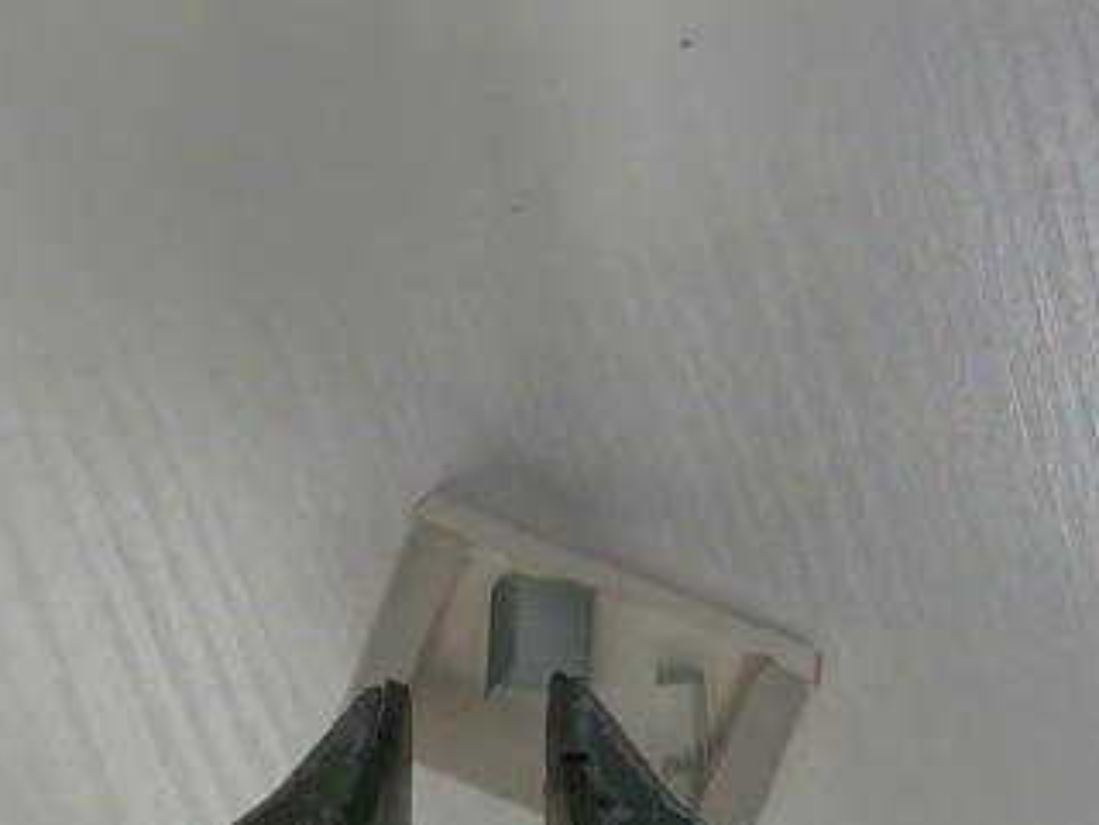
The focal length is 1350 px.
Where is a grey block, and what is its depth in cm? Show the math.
Position in the image: (534, 630)
Endpoints: (535, 689), (545, 580)
Apparent size = √((545 - 535)² + (689 - 580)²) = 109 px
Actual size ≈ 1.4 cm
Distance = focal length × actual size / apparent size = 1350 × 1.4 / 109 = 17.3 cm
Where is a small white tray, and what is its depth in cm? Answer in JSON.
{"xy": [746, 685], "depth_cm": 16.9}
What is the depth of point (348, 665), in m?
0.178
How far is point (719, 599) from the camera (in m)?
0.167
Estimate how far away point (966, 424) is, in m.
0.157
